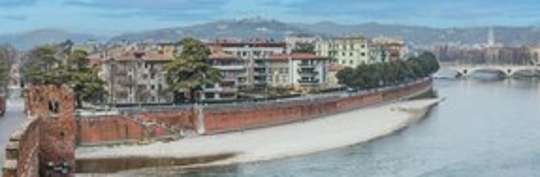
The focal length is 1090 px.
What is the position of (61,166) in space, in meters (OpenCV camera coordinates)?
(-5.64, 2.11, 29.50)

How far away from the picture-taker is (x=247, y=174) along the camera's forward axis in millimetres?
53147

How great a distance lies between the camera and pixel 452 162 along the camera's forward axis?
56.4 meters

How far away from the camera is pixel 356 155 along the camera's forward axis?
203 feet

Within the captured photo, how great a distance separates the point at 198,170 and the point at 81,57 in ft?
83.1

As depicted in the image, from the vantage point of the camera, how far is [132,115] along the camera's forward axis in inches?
2765

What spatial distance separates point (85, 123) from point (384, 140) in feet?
63.3

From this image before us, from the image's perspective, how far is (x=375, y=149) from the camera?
65.1 metres

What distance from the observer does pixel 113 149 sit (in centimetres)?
6497

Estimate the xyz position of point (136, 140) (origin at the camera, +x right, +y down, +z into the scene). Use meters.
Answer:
(-8.43, 3.27, 68.92)

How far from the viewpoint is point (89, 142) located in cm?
6662

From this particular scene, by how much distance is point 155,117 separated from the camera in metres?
71.6

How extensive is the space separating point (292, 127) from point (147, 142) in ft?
47.9

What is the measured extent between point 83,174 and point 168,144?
14178 mm

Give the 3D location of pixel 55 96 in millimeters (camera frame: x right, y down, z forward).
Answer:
(-5839, 232, 29779)

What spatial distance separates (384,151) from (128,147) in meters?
15.4

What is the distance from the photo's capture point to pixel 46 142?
29786mm
